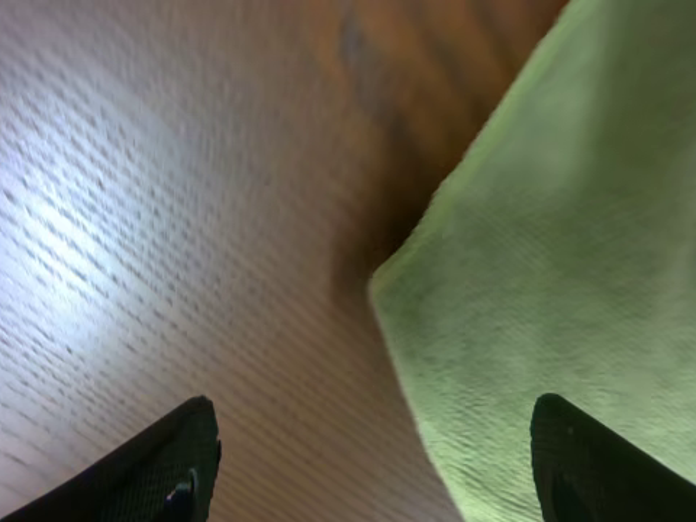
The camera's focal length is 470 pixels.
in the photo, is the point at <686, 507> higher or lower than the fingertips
In the photo, the point at <686, 507> appears lower than the fingertips.

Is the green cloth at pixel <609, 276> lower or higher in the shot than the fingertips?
The green cloth at pixel <609, 276> is higher in the shot.

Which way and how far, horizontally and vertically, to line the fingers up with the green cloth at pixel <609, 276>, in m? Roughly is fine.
Roughly 0.07 m right and 0.01 m up.

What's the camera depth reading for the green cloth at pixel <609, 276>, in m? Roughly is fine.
Estimated at 0.14 m.

